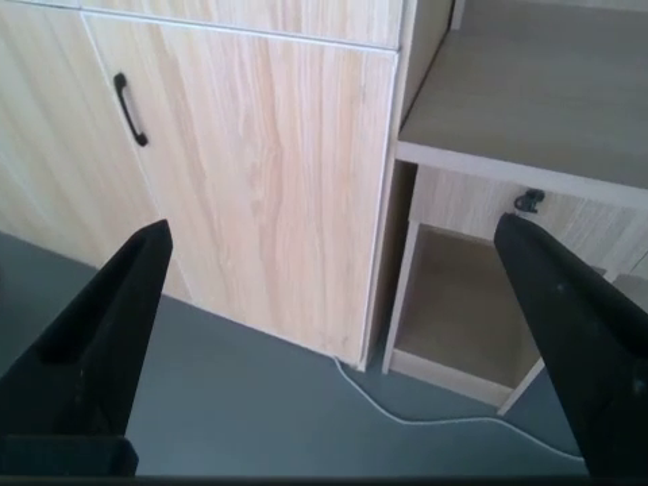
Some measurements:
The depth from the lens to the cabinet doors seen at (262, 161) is six hundred twenty-five millimetres.
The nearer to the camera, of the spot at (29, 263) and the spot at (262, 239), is the spot at (262, 239).
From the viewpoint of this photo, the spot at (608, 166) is five hundred six millimetres away.
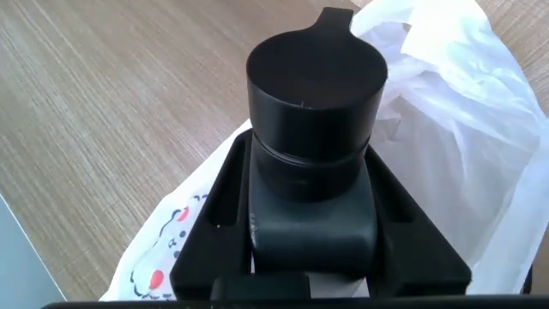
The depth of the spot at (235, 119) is three hundred millimetres.
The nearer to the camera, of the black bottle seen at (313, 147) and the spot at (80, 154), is the black bottle seen at (313, 147).
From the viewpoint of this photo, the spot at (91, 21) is three hundred thirty-one millimetres away.
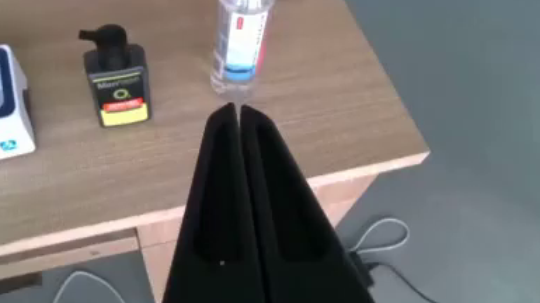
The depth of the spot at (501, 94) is one thousand six hundred seventy-seven millimetres.
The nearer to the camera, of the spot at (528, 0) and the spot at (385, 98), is the spot at (385, 98).
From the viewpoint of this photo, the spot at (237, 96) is five hundred seventy-eight millimetres away.
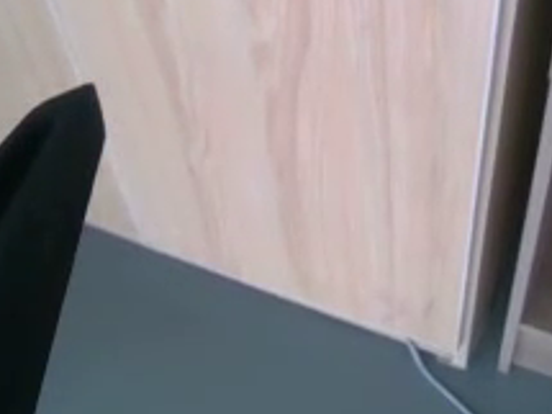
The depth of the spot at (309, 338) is one thousand sixty-nine millimetres.
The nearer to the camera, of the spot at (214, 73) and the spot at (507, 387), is the spot at (214, 73).
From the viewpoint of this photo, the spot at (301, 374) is one thousand forty-six millimetres away.
